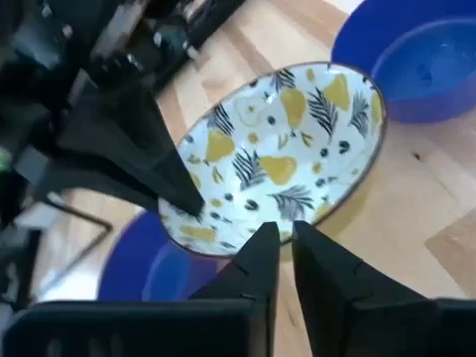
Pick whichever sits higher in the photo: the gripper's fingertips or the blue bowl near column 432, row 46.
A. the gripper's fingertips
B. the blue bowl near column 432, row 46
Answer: B
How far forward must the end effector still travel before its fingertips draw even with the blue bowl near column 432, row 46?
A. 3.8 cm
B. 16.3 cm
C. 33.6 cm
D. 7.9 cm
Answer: B
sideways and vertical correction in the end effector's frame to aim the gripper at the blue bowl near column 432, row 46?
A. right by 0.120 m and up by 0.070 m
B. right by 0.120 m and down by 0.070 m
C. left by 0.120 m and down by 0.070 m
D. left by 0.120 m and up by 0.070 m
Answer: A
